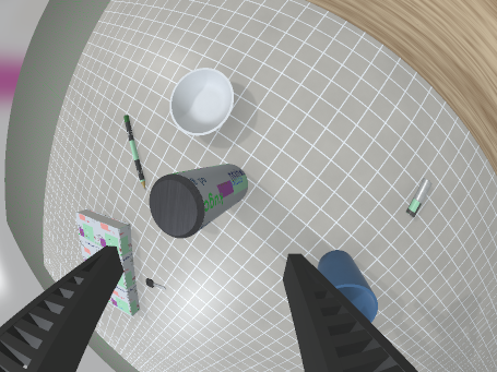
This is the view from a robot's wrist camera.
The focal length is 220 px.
- Would moving the gripper 7.2 in in its pointing direction leave it still before the battery? Yes or no?
= No.
- Would moving the gripper 20 in in its pointing direction leave it still before the bowl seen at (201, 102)? Yes or no?
= No.
- Would moving the gripper 2 in in its pointing direction leave it still before the can? Yes or no?
= Yes.
- Would moving the gripper 5 in in its pointing direction leave it still before the key? Yes or no?
= Yes.
